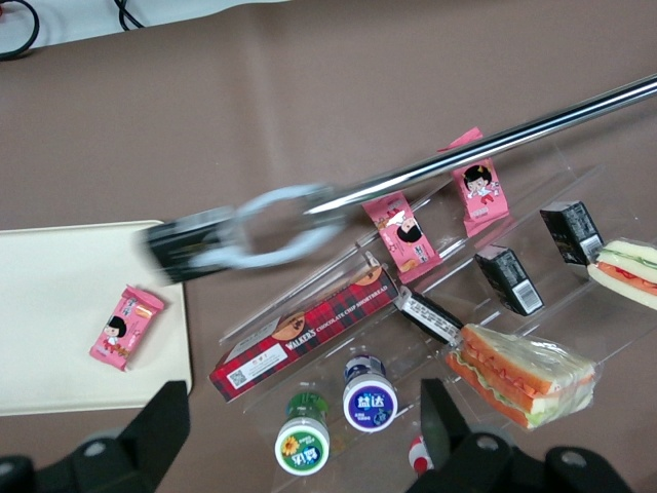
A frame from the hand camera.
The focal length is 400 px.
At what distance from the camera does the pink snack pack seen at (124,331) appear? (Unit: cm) 53.2 centimeters
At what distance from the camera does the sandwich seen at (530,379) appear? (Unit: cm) 31.0 centimeters
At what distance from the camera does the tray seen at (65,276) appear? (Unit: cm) 56.4 centimeters
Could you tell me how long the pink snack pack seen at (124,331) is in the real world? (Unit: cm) 11.1 centimeters
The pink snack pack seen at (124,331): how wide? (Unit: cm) 5.0 centimeters
